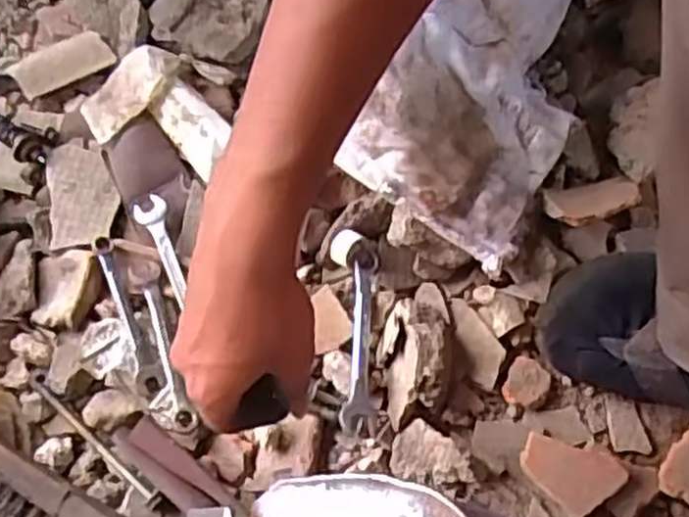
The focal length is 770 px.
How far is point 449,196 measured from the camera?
0.57 m

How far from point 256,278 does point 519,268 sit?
0.30 m

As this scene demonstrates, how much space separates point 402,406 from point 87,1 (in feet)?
1.44

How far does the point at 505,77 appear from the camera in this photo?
23.70 inches

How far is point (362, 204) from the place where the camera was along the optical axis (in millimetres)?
608

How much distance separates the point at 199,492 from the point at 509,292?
0.891 ft

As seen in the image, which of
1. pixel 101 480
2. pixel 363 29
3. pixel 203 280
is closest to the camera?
pixel 363 29

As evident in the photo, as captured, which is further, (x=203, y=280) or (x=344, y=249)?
(x=344, y=249)

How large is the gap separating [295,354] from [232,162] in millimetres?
112

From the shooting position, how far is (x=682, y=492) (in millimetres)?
534

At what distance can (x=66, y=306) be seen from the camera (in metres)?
0.58

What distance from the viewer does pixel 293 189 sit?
0.35 m

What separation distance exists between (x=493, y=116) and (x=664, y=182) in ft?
0.75

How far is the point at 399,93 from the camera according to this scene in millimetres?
574

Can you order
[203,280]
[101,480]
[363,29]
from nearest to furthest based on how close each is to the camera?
[363,29], [203,280], [101,480]

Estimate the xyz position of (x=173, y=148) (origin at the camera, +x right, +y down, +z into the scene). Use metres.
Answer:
(-0.138, -0.089, 0.633)

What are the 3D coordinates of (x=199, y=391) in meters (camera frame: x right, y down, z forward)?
(-0.074, 0.069, 0.399)

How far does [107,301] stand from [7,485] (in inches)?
5.73

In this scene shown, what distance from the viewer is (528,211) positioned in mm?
597

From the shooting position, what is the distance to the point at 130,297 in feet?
1.93

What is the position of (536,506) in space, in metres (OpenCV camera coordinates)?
(0.139, 0.179, 0.549)

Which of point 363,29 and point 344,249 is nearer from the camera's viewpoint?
point 363,29
